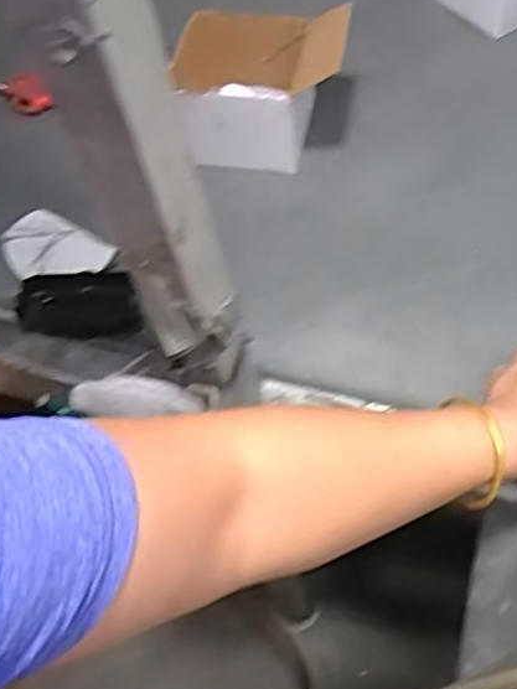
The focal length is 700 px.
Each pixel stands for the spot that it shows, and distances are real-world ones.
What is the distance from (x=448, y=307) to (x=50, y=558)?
1.450 feet

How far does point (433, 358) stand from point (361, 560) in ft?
2.500

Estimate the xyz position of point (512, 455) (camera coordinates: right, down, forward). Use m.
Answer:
(0.160, 0.067, 0.439)

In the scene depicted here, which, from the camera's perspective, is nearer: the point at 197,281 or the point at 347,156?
the point at 197,281

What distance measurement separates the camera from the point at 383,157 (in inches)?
27.74

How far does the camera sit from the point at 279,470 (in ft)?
1.180

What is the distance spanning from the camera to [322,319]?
2.017ft

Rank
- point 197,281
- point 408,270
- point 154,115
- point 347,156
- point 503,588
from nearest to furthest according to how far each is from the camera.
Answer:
1. point 154,115
2. point 197,281
3. point 503,588
4. point 408,270
5. point 347,156

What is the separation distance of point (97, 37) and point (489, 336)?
43.0 cm

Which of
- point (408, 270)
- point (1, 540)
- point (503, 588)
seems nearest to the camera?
point (1, 540)

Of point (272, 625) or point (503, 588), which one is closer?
point (503, 588)

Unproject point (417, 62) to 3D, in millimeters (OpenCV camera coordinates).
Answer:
(191, -340, 780)

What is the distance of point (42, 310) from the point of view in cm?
65.0

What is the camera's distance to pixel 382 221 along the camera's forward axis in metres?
0.668

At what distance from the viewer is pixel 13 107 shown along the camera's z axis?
0.822 m

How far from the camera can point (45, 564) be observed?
24.6 centimetres

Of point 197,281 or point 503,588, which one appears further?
point 503,588

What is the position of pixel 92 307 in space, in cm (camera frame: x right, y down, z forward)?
(-14.6, -3.8, 64.6)

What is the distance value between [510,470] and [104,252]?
1.325 ft

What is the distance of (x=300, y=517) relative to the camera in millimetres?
366

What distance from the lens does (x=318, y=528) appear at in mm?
371

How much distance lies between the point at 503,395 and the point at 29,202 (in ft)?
1.695

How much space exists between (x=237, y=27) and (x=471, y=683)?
2.001 feet
